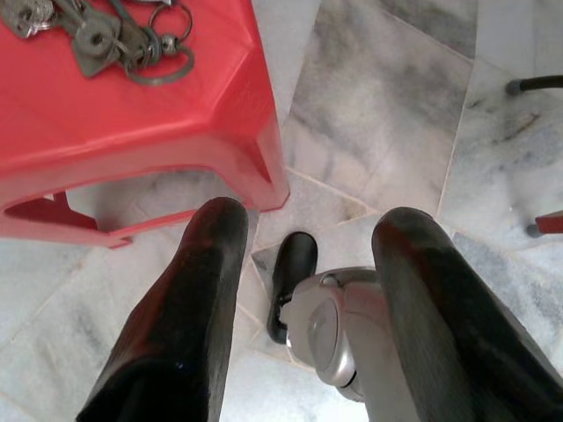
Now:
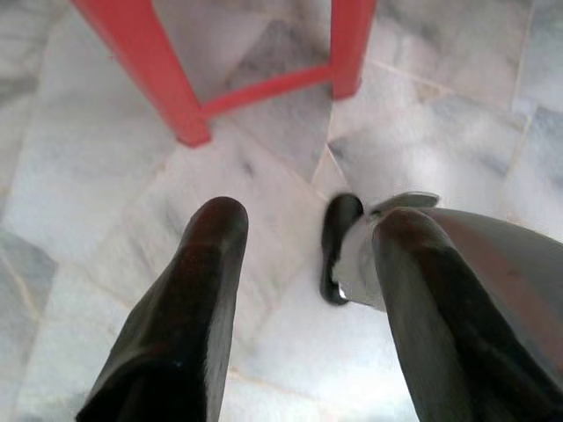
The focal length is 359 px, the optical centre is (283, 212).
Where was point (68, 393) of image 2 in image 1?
out of view
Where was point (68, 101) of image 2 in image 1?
out of view
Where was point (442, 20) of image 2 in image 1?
[373, 141]
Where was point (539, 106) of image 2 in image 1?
[457, 232]
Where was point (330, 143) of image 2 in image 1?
[254, 255]
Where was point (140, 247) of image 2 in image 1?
[46, 349]
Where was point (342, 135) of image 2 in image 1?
[267, 248]
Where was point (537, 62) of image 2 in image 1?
[457, 190]
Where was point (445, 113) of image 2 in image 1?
[369, 232]
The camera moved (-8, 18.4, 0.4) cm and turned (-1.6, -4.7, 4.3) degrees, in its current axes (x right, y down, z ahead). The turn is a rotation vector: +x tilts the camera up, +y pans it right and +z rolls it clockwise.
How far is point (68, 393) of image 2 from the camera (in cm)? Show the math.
Same point in image 1: out of view, so can't triangulate
Depth ≈ 66.2 cm
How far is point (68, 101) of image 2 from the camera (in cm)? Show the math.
Same point in image 1: out of view, so can't triangulate
Depth ≈ 66.2 cm
